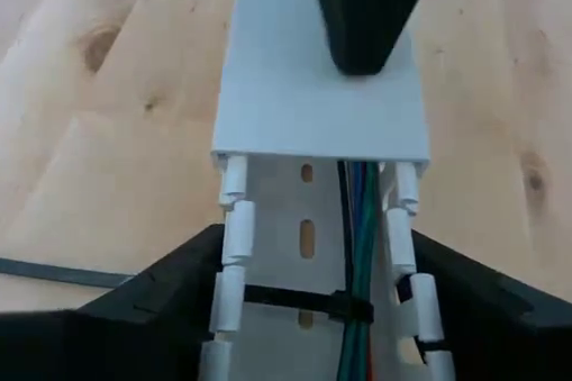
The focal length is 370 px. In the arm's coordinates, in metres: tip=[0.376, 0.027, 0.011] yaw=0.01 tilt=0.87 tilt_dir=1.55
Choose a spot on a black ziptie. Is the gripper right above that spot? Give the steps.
Black ziptie: at (299, 306)
Where the gripper would land: (307, 263)
Gap right in the picture ≈ -0.003 m
Gap up in the picture ≈ -0.014 m
Picture right, in the arm's axes = (cos(yaw), sin(yaw)) = (cos(0.01), sin(0.01)) = (1.000, 0.010)
Picture up, in the arm's axes = (-sin(yaw), cos(yaw)) = (-0.010, 1.000)
Move = gap right × picture right + gap up × picture up = -0.003 × (1.000, 0.010) + (-0.014) × (-0.010, 1.000) = (-0.003, -0.014) m
Target = tip + move = (0.376, 0.027) + (-0.003, -0.014) = (0.373, 0.013) m
Distance to move = √((-0.003)² + (-0.014)²) = 0.014 m
Lined up (within 0.02 m)? 0.014 < 0.02, so yes
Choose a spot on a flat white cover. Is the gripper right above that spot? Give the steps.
Flat white cover: at (321, 89)
Where the gripper would land: (307, 263)
Gap right in the picture ≈ 0.000 m
Gap up in the picture ≈ 0.033 m
Picture right, in the arm's axes = (cos(yaw), sin(yaw)) = (cos(0.01), sin(0.01)) = (1.000, 0.010)
Picture up, in the arm's axes = (-sin(yaw), cos(yaw)) = (-0.010, 1.000)
Move = gap right × picture right + gap up × picture up = 0.000 × (1.000, 0.010) + 0.033 × (-0.010, 1.000) = (0.000, 0.033) m
Target = tip + move = (0.376, 0.027) + (0.000, 0.033) = (0.376, 0.060) m
Distance to move = √(0.000² + 0.033²) = 0.033 m
Lined up (within 0.02 m)? 0.033 ≥ 0.02, so no
